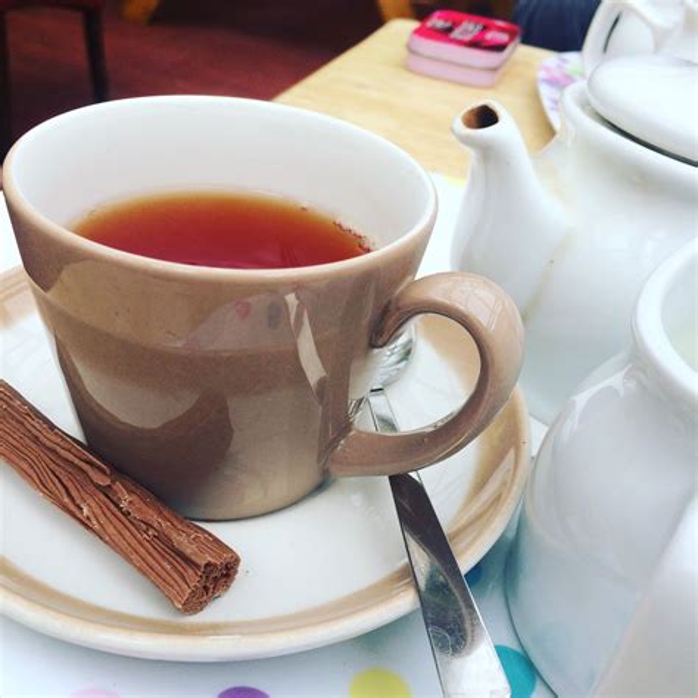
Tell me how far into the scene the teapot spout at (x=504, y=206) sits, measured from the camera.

42.7 cm.

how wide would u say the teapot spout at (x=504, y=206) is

3.3 cm.

